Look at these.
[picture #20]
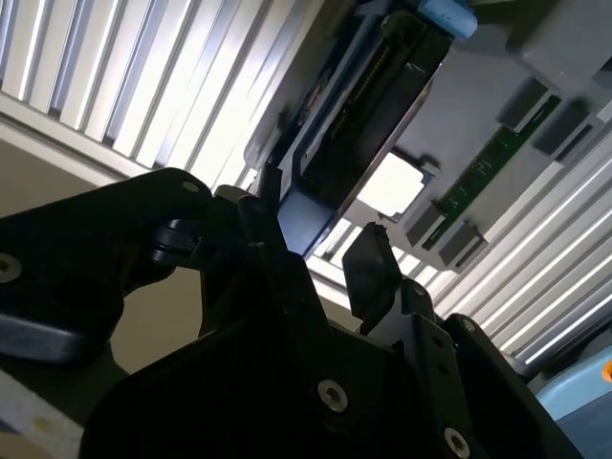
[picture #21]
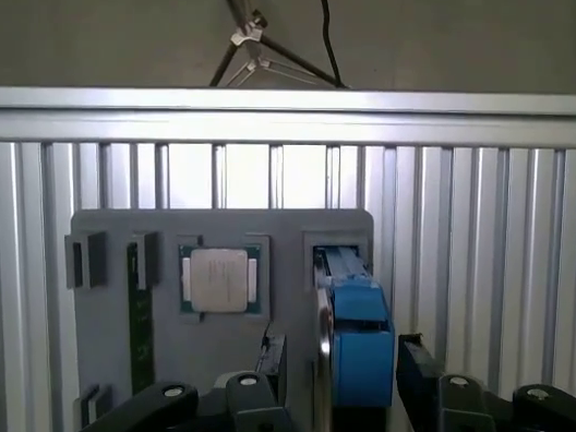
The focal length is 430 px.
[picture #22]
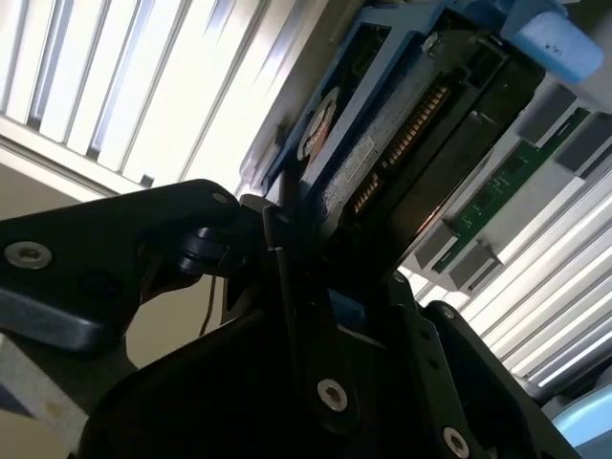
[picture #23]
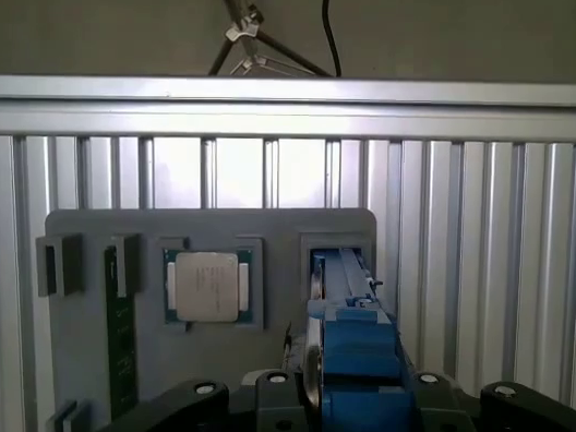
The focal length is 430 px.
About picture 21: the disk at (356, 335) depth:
0.15m
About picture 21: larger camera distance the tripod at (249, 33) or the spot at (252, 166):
the tripod at (249, 33)
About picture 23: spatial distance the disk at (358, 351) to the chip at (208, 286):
0.15m
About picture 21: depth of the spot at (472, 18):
1.08m
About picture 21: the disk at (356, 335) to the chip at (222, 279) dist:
0.15m
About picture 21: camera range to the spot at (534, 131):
0.29m
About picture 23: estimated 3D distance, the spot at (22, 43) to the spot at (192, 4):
0.44m
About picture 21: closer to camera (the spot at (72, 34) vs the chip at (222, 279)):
the chip at (222, 279)
